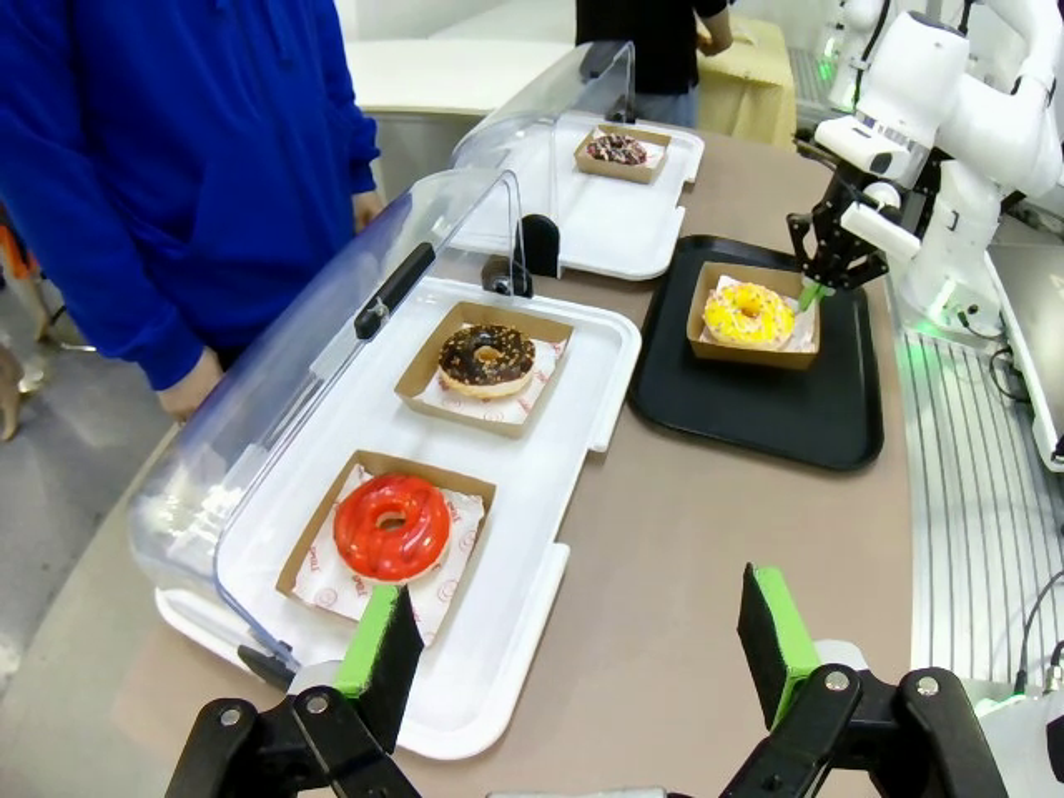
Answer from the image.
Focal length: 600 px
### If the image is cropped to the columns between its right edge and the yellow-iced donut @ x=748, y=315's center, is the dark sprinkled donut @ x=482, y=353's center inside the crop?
no

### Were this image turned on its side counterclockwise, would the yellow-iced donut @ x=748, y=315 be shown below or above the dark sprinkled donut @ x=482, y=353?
above

